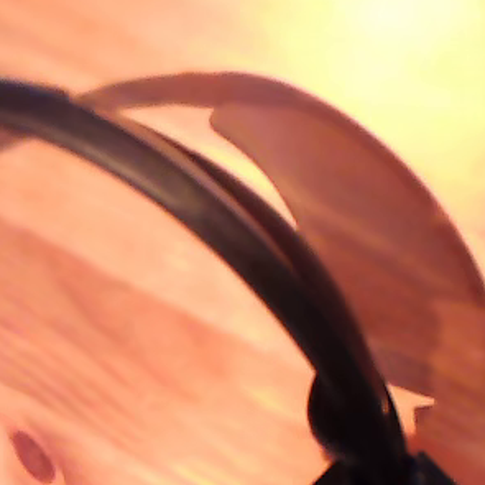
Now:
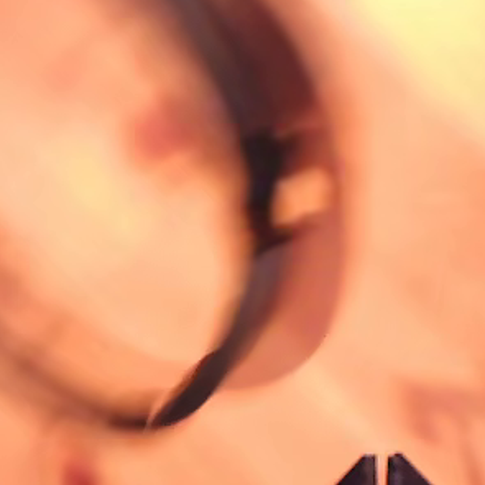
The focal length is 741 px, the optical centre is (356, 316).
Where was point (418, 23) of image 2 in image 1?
hidden
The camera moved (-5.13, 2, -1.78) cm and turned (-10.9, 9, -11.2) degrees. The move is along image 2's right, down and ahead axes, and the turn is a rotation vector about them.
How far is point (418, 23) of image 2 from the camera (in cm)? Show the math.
In image 1: hidden, so can't triangulate
Depth by eye ≈ 16.1 cm
